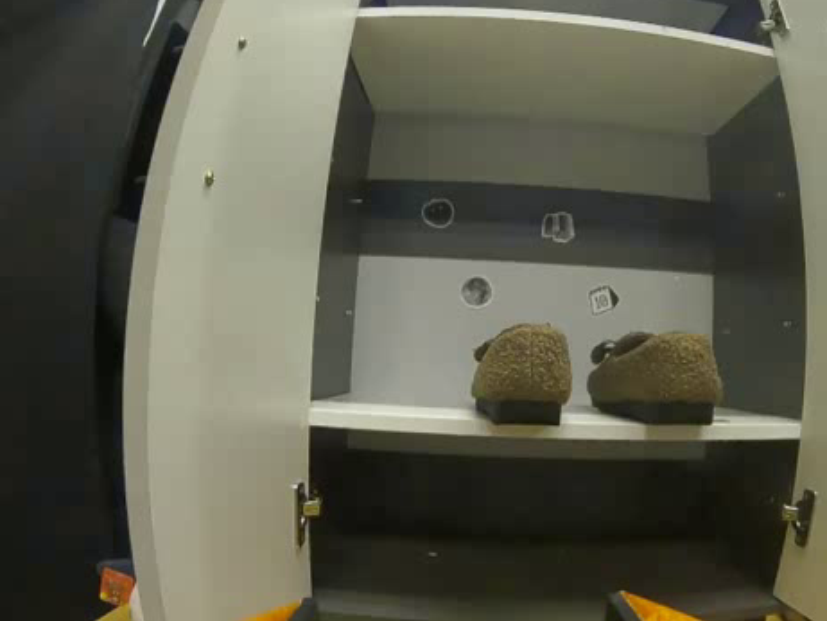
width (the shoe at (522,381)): 8 cm
